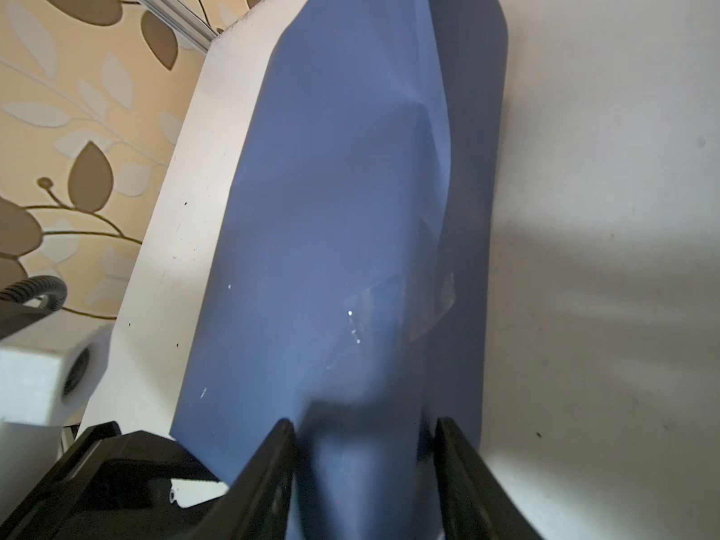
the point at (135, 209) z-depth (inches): 23.0
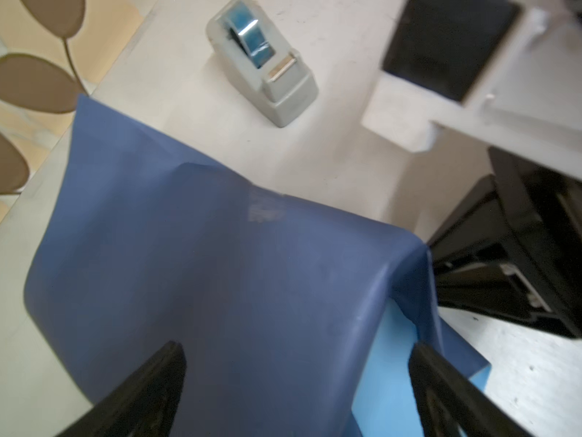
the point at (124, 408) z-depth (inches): 2.6
